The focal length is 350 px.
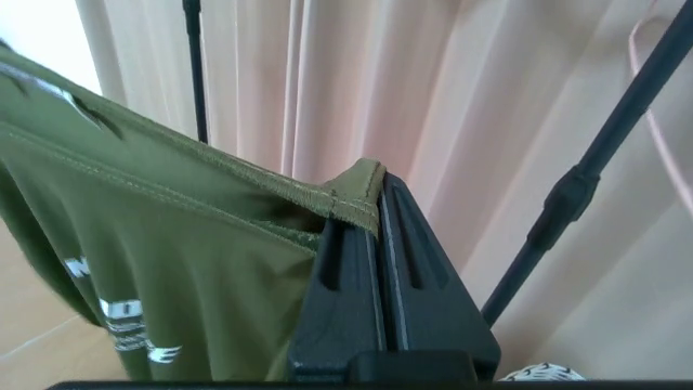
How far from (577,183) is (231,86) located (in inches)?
32.17

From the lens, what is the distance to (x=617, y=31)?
392mm

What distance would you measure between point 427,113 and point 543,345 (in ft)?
1.72

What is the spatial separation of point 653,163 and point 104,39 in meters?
1.41

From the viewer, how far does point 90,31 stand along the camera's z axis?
3.724 feet

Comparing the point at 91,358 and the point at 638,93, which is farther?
the point at 91,358

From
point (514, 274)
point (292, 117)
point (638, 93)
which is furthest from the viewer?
point (292, 117)

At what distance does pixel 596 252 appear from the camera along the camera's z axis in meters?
0.55

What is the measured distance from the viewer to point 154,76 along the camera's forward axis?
1.05 metres

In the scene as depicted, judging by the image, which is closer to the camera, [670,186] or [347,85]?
[670,186]

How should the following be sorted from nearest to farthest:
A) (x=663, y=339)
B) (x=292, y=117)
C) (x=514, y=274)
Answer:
1. (x=514, y=274)
2. (x=663, y=339)
3. (x=292, y=117)

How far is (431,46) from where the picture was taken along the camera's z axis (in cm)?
51.8

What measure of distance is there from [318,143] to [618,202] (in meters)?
0.53

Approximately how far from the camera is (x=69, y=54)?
1232mm

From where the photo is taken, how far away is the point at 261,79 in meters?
0.75

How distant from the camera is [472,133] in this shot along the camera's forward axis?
57.1 cm

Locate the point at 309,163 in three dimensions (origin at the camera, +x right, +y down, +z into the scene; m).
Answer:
(-0.080, -0.076, 0.816)

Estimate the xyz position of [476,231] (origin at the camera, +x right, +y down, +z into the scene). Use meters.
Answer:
(0.250, 0.066, 0.661)

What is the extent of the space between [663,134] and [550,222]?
0.23 m

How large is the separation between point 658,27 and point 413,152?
1.180 feet

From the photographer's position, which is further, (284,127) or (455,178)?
(284,127)

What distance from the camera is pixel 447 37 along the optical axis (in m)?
0.50

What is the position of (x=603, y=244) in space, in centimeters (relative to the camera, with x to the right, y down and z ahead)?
(39.7, 7.4, 53.2)
